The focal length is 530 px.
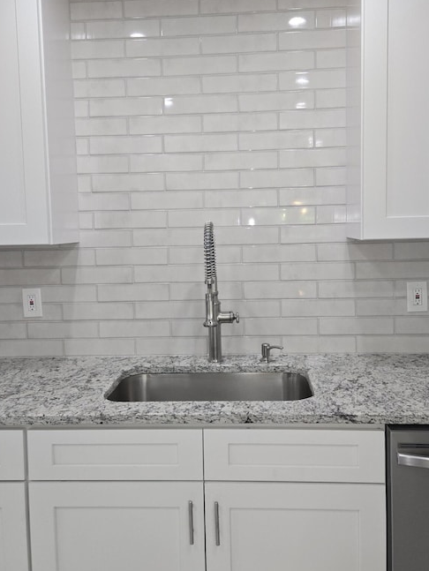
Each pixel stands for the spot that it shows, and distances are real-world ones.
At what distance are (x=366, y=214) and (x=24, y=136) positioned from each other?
1283 millimetres

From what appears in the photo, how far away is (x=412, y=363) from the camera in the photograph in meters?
2.12

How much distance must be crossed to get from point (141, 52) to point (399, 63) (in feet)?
3.45

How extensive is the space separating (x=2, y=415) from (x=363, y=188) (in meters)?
1.43

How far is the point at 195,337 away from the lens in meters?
2.30

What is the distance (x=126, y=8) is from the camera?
216 cm

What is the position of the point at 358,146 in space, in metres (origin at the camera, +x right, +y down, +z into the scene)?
(0.53, -0.51, 1.90)

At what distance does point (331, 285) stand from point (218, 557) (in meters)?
1.12

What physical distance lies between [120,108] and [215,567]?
1762 mm

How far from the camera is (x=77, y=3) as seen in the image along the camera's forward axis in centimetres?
217

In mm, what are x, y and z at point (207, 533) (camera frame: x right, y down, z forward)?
(-20, 772, 1698)

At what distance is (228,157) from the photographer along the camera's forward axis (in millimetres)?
2207

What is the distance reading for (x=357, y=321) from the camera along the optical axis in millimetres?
2249

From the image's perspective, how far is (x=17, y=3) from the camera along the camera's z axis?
1846mm

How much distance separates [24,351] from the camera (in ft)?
7.70

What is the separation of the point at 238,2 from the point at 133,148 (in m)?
0.75

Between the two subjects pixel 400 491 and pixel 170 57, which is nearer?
pixel 400 491

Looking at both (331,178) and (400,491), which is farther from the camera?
(331,178)

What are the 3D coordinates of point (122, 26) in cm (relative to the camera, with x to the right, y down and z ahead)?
(-39, -110, 217)

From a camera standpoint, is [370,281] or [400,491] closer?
[400,491]

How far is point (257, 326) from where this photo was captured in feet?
7.45
